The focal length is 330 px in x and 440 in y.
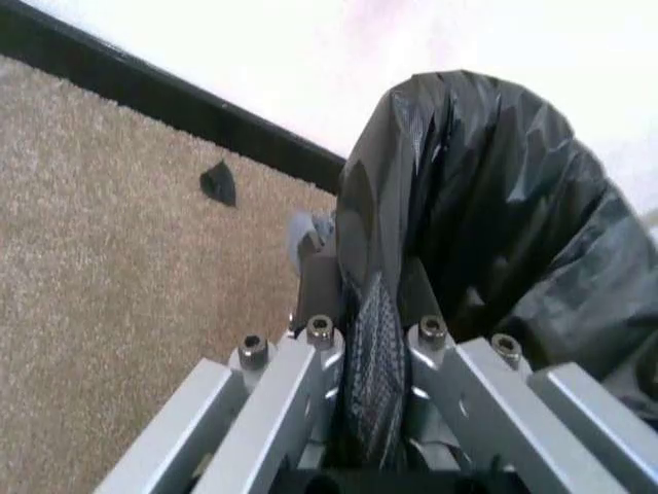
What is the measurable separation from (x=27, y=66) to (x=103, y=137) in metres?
0.07

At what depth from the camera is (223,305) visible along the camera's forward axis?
1.152ft

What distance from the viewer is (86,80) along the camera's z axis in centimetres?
32.7

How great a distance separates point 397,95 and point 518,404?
3.47 inches

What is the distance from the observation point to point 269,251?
1.334 feet

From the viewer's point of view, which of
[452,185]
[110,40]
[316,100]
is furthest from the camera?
[316,100]

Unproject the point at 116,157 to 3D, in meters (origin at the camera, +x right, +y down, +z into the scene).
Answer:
(-0.210, -0.067, 0.329)

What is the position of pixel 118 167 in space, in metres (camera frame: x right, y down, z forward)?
(-0.207, -0.060, 0.327)

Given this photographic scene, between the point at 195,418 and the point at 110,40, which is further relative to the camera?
the point at 110,40

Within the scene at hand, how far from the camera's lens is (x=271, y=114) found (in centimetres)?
39.5

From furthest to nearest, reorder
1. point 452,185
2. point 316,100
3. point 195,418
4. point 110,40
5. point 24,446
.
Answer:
point 316,100
point 110,40
point 24,446
point 452,185
point 195,418

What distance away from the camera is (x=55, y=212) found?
0.930 feet

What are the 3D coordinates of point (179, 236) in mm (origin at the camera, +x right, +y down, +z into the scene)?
(-153, -9, 344)

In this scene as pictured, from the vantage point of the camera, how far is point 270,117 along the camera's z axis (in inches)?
15.68

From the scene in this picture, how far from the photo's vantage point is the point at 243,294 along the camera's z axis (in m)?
0.37

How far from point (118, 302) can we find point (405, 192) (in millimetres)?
281

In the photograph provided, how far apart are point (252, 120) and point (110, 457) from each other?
0.932ft

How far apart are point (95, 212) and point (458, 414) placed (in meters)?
0.34

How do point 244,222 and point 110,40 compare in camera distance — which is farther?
point 244,222

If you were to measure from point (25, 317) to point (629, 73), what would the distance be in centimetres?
66.6

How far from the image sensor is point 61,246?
27.7 centimetres

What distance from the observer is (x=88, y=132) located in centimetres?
32.1
